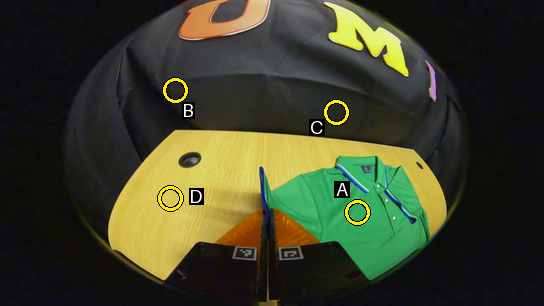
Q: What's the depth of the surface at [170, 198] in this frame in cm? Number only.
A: 16.5
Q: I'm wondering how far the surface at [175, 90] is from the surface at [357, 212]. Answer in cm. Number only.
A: 51.9
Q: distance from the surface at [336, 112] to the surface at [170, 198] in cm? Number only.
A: 43.6
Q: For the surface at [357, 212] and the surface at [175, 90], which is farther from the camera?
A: surface at [175, 90]
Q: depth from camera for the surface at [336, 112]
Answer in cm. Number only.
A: 32.8
